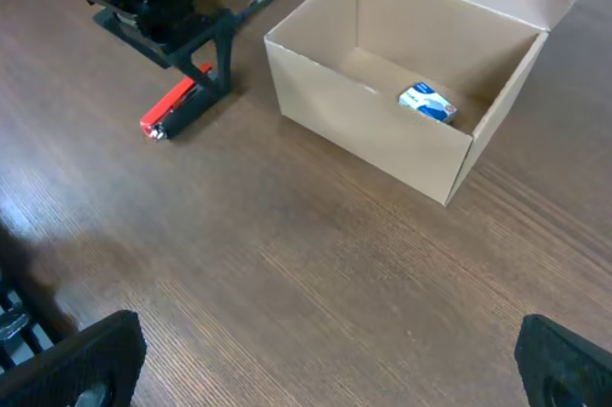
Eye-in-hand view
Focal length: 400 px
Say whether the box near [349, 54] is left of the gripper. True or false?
false
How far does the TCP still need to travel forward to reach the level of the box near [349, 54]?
40.3cm
